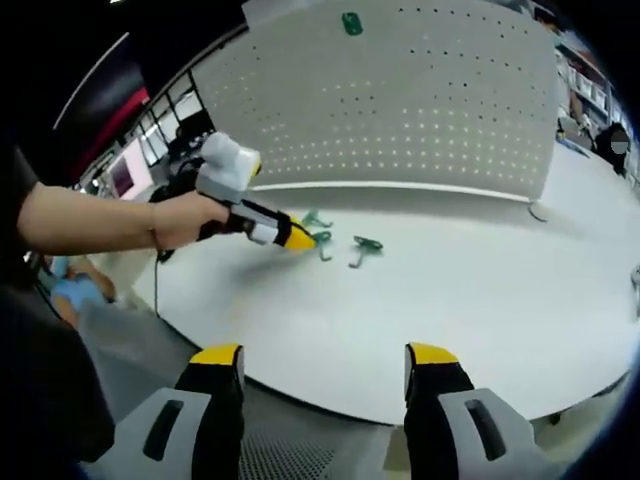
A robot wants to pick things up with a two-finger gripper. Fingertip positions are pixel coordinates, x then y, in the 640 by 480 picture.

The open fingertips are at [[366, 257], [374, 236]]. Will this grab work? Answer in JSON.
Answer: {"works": true}

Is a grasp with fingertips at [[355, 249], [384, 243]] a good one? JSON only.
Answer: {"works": false, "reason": "slips"}

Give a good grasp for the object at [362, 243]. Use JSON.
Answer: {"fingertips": [[361, 260], [376, 234]]}

